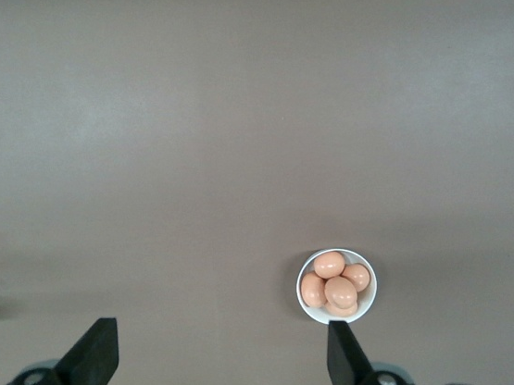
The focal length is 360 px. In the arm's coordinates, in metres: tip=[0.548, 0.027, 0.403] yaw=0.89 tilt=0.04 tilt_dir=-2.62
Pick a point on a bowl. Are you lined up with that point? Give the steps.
Bowl: pixel (318, 314)
Going straight down, the gripper lands at: (249, 209)
Gap right in the picture ≈ 0.103 m
Gap up in the picture ≈ -0.154 m
Picture right, in the arm's axes = (cos(yaw), sin(yaw)) = (cos(0.89), sin(0.89)) = (0.629, 0.777)
Picture up, in the arm's axes = (-sin(yaw), cos(yaw)) = (-0.777, 0.629)
Move = gap right × picture right + gap up × picture up = 0.103 × (0.629, 0.777) + (-0.154) × (-0.777, 0.629) = (0.184, -0.017) m
Target = tip + move = (0.548, 0.027) + (0.184, -0.017) = (0.732, 0.010) m
Distance to move = √(0.184² + (-0.017)²) = 0.185 m
Lined up (within 0.02 m)? 0.185 ≥ 0.02, so no
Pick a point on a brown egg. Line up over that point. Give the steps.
Brown egg: pixel (312, 284)
Going straight down, the gripper lands at: (249, 209)
Gap right in the picture ≈ 0.094 m
Gap up in the picture ≈ -0.108 m
Picture right, in the arm's axes = (cos(yaw), sin(yaw)) = (cos(0.89), sin(0.89)) = (0.629, 0.777)
Picture up, in the arm's axes = (-sin(yaw), cos(yaw)) = (-0.777, 0.629)
Move = gap right × picture right + gap up × picture up = 0.094 × (0.629, 0.777) + (-0.108) × (-0.777, 0.629) = (0.143, 0.005) m
Target = tip + move = (0.548, 0.027) + (0.143, 0.005) = (0.691, 0.032) m
Distance to move = √(0.143² + 0.005²) = 0.143 m
Lined up before moving (within 0.02 m)? 0.143 ≥ 0.02, so no
